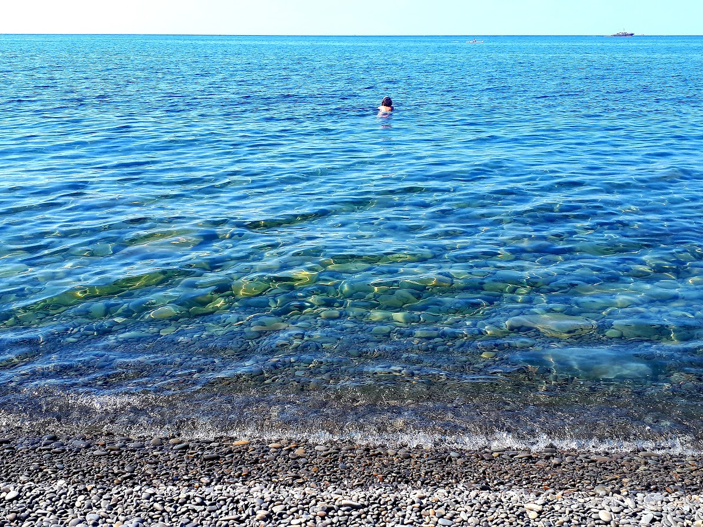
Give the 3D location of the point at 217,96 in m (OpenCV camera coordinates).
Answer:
(-7.24, -9.04, 37.56)

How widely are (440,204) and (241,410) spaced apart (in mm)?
9370

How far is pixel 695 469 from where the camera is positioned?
6.45 m

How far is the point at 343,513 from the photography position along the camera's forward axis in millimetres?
5596

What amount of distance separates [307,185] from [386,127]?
10.2 metres

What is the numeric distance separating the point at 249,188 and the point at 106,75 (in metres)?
39.1

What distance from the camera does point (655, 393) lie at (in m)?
7.91

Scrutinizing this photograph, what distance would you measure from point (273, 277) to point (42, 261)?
409cm

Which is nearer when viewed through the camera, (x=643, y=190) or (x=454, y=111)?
(x=643, y=190)

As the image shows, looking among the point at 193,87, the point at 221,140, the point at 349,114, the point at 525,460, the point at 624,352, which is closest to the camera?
the point at 525,460

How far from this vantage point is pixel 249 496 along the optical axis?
580 centimetres

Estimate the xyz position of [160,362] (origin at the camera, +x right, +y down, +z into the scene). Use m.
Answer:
(-2.34, 1.21, 8.49)

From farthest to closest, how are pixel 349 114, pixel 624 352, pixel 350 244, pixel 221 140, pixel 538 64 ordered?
pixel 538 64
pixel 349 114
pixel 221 140
pixel 350 244
pixel 624 352

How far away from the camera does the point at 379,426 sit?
283 inches

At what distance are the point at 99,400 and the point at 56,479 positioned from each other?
5.20ft

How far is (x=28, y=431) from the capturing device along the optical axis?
6.91 m

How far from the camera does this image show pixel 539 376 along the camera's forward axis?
8.27 meters

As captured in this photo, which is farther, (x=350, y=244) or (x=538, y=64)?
(x=538, y=64)

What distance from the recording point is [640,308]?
10144 mm

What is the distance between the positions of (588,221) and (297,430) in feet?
30.7

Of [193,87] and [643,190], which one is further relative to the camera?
[193,87]

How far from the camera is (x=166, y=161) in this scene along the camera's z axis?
2007cm

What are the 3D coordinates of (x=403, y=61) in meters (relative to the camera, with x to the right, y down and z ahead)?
(5.81, -22.77, 79.03)
